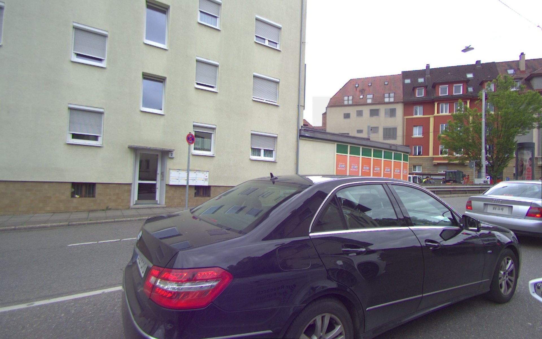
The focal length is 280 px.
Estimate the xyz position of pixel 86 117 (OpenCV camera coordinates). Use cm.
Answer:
(-704, -197, 1047)

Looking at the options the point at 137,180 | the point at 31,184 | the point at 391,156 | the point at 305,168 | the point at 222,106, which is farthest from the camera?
the point at 391,156

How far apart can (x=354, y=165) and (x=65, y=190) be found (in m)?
15.3

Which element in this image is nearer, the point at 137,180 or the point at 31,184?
the point at 31,184

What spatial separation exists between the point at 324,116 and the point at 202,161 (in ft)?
143

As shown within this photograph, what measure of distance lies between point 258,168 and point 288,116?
3.40m

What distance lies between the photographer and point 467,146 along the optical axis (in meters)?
26.7

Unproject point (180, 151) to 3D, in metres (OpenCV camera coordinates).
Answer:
(-4.08, -0.86, 12.24)

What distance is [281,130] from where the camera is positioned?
1516cm

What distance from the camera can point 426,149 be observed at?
46.8 m

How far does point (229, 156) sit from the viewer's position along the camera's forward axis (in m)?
13.5

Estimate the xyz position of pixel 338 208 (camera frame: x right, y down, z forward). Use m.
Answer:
(0.86, 0.47, 3.67)

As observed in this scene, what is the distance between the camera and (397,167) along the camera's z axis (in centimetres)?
2089

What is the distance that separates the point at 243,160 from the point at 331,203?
10716mm

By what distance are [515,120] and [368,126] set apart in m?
26.8

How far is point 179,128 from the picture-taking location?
1218cm

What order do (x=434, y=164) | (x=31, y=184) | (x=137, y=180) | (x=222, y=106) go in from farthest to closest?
(x=434, y=164) > (x=222, y=106) > (x=137, y=180) > (x=31, y=184)

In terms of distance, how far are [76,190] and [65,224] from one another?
2.81 meters

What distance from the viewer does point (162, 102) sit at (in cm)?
1192

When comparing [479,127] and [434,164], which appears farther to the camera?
[434,164]

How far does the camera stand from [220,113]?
13.2 m

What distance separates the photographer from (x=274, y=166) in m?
14.9

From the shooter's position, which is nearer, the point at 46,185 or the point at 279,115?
the point at 46,185
